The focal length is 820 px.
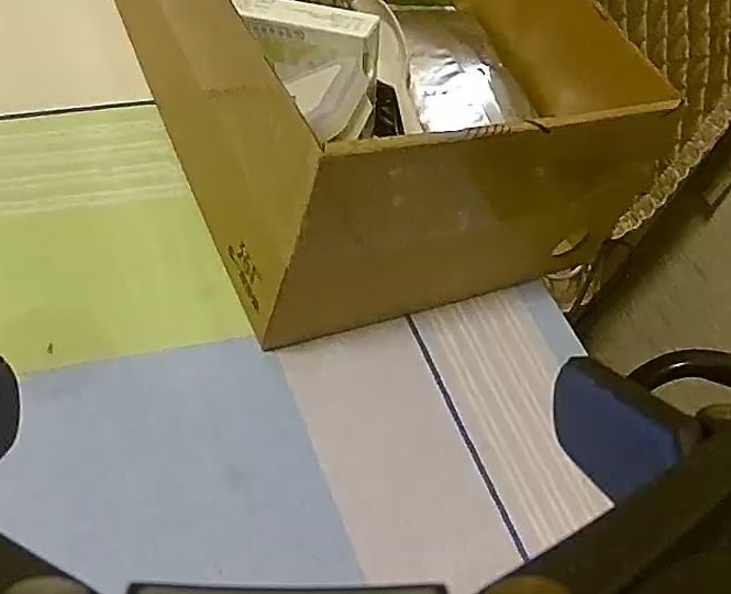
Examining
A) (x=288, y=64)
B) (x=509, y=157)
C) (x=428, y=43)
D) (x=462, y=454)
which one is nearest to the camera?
(x=509, y=157)

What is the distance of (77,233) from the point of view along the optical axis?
0.40 metres

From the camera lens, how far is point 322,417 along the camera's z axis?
38.0 cm

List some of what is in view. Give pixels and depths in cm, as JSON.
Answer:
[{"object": "open cardboard box", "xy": [436, 231], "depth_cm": 37.1}, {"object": "white box", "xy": [312, 34], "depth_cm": 40.6}, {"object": "silver foil pouch", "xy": [455, 67], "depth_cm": 47.3}]

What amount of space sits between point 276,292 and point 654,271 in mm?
771

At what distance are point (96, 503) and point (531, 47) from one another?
1.174 feet

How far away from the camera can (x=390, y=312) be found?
418mm

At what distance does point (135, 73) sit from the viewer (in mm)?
489

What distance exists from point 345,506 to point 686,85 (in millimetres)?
644

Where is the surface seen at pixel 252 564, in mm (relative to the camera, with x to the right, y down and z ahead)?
(-45, 112, 327)

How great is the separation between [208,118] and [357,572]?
0.738 ft

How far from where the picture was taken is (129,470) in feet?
1.11

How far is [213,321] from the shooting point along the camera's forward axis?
0.40 meters

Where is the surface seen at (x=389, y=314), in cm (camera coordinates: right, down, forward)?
(1.2, 0.9, 41.7)

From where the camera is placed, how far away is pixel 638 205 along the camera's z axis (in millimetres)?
863

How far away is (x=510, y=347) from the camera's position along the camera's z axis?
434 mm

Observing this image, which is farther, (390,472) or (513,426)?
(513,426)

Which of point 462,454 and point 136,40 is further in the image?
point 136,40
